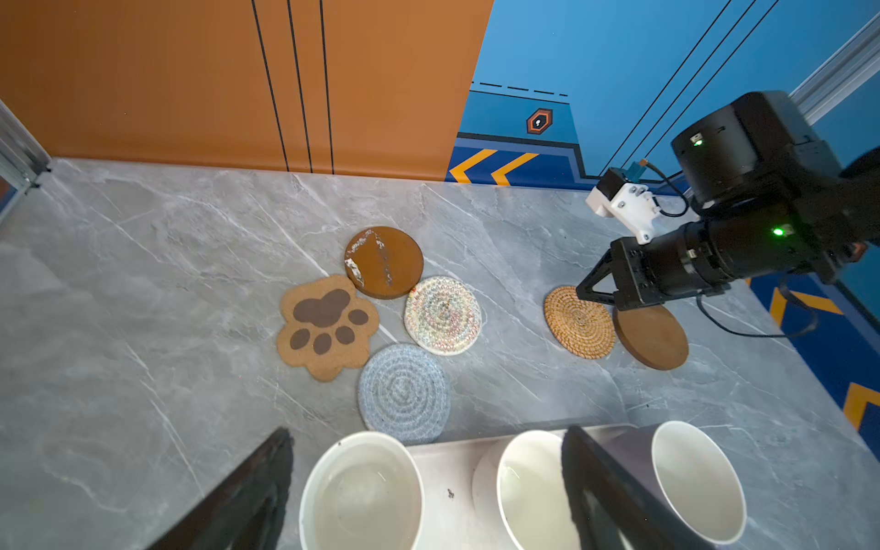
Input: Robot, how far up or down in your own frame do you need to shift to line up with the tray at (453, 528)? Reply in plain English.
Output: Roughly 25.0 cm down.
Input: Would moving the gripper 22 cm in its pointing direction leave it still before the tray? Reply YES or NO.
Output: NO
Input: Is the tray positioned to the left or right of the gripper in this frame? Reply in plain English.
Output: Confirmed: right.
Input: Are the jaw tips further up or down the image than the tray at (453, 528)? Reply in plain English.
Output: The jaw tips are further up in the image.
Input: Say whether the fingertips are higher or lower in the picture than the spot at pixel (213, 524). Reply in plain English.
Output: The fingertips are higher in the picture.
